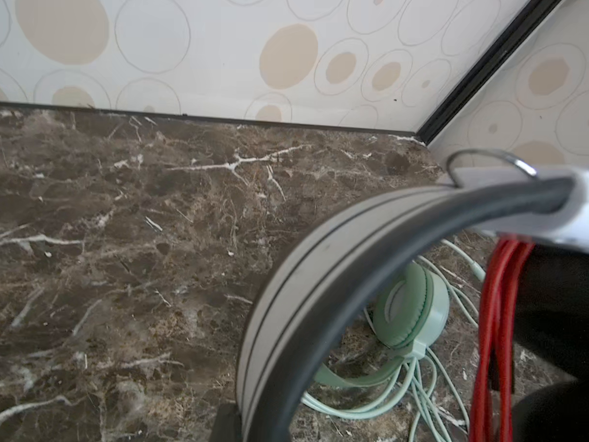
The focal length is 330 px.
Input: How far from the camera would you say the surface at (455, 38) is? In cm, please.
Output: 67.7 cm
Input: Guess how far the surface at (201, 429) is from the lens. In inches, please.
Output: 11.6 in
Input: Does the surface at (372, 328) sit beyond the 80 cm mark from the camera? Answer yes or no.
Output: no
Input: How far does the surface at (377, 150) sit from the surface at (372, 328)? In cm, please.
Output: 38.0 cm
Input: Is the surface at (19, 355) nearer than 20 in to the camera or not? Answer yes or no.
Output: yes
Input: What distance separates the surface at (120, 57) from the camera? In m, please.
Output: 0.448 m
